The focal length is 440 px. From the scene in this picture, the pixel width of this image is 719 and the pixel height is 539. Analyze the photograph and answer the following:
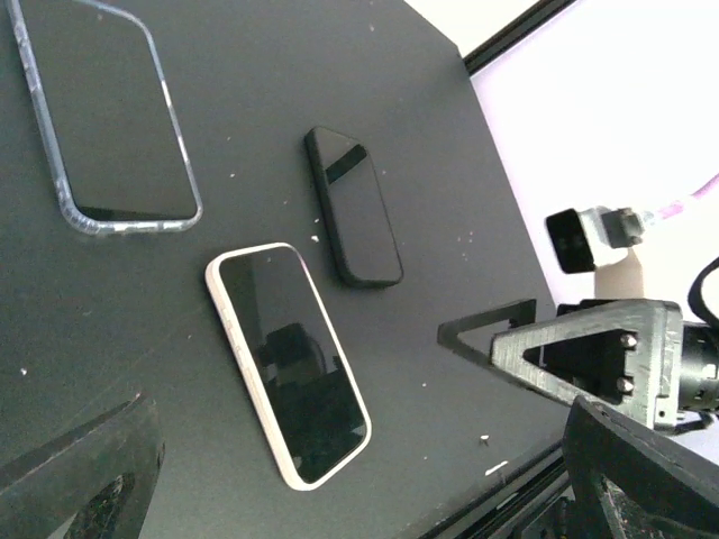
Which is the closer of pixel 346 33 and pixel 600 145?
pixel 346 33

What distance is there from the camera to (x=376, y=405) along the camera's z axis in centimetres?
33.5

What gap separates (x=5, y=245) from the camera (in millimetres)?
200

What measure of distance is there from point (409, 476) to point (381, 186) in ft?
0.894

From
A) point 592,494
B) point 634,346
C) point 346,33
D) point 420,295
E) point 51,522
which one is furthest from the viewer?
point 346,33

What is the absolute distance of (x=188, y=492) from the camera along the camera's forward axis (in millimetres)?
218

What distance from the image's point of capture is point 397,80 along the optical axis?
579 millimetres

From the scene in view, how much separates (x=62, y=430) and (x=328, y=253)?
0.215 meters

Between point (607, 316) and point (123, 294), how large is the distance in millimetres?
244

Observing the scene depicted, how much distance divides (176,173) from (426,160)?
0.353 m

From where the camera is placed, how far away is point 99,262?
0.227m

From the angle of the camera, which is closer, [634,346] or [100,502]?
[100,502]

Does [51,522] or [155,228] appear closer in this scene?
[51,522]

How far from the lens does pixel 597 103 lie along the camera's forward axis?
2.436 feet

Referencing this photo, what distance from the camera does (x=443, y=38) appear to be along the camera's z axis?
79.0 cm

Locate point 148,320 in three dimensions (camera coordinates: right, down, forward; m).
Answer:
(-0.114, 0.026, 0.235)

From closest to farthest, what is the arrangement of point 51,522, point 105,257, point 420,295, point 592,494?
point 51,522
point 592,494
point 105,257
point 420,295

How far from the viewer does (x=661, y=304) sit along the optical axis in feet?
0.669

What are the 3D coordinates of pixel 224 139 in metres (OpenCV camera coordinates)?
(-0.100, -0.097, 0.321)

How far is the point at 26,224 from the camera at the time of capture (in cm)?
20.9

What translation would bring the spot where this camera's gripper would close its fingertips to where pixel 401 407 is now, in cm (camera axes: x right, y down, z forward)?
(3.2, 7.5, 25.9)

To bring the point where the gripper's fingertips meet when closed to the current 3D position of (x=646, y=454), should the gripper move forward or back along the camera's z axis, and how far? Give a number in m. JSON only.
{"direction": "back", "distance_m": 0.028}

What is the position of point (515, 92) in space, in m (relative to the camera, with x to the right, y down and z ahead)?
(0.298, -0.347, 0.842)

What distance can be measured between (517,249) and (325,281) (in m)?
0.420

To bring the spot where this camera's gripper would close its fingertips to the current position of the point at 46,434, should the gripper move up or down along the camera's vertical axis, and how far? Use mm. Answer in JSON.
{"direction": "down", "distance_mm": 36}

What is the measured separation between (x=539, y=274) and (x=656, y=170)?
24.0 cm

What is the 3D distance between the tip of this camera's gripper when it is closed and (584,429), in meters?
0.045
